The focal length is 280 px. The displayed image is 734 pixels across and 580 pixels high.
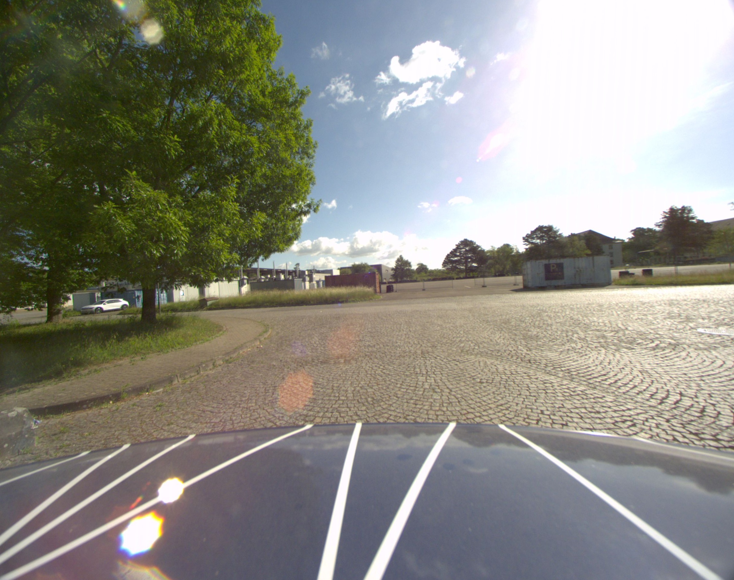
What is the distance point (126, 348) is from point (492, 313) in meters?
12.5

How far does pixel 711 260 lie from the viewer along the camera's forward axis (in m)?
75.6

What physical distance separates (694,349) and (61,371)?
12.2m

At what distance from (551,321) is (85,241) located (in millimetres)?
12666

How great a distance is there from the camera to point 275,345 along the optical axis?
8350 millimetres

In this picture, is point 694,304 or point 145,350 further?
point 694,304

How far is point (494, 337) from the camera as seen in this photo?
7711 mm

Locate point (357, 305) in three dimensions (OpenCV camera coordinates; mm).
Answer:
(-727, 1118, 20235)

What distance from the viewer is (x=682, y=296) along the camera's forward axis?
559 inches

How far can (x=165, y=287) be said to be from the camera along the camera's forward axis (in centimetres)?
810

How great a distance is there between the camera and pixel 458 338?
7.78 metres

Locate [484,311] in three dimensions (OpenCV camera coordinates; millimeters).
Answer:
(5336, 995, 12876)

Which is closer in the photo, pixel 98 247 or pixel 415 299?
pixel 98 247

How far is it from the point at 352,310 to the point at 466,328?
8.82 metres

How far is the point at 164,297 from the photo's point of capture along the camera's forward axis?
791cm

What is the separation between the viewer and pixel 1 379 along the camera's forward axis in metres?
4.84

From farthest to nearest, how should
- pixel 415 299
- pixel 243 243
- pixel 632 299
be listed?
pixel 415 299 → pixel 632 299 → pixel 243 243

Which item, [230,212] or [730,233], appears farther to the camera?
[730,233]

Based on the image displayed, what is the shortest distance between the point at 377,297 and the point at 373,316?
13.2 metres

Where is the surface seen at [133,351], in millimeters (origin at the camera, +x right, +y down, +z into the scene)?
(-5674, 1483, 6599)

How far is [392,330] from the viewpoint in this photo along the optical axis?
31.3 ft

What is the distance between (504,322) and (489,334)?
85.3 inches

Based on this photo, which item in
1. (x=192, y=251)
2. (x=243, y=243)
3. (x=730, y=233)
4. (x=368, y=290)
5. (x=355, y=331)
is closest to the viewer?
(x=192, y=251)
